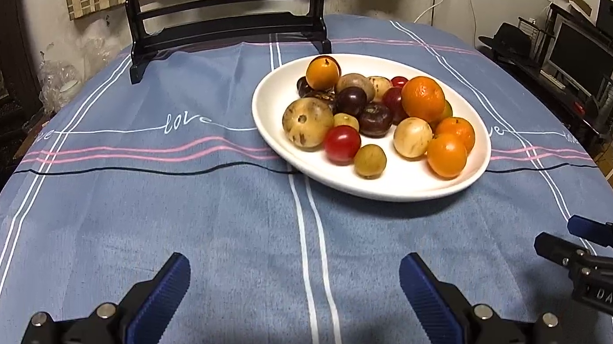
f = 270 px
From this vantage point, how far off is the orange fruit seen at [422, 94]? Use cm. About 22.3 centimetres from the camera.
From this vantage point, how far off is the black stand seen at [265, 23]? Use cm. About 43.9 centimetres from the camera.
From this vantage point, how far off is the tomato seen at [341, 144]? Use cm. About 22.2 centimetres from the camera.
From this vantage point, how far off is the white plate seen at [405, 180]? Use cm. About 22.5 centimetres from the camera.
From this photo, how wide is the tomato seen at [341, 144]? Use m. 0.029 metres or so.
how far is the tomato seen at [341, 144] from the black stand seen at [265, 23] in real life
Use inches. 13.7 inches
